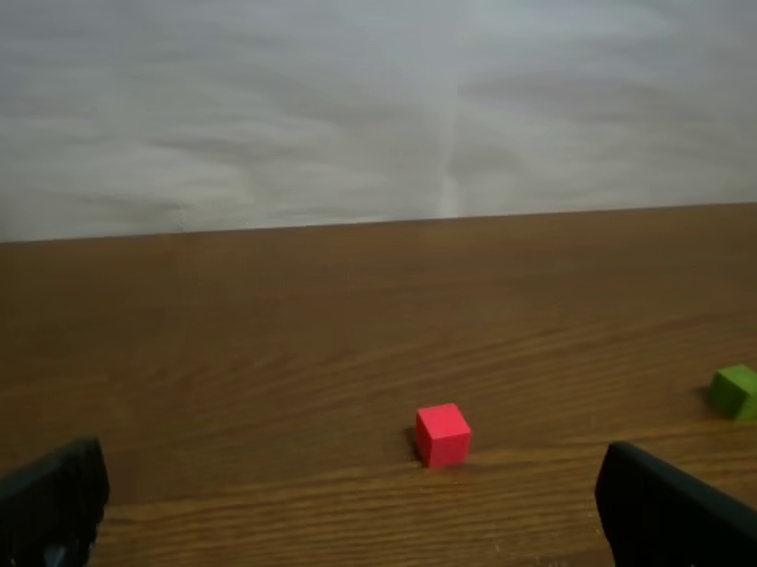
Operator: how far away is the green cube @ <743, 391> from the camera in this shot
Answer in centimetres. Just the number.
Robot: 35.2
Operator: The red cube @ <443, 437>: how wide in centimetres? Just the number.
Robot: 3.4
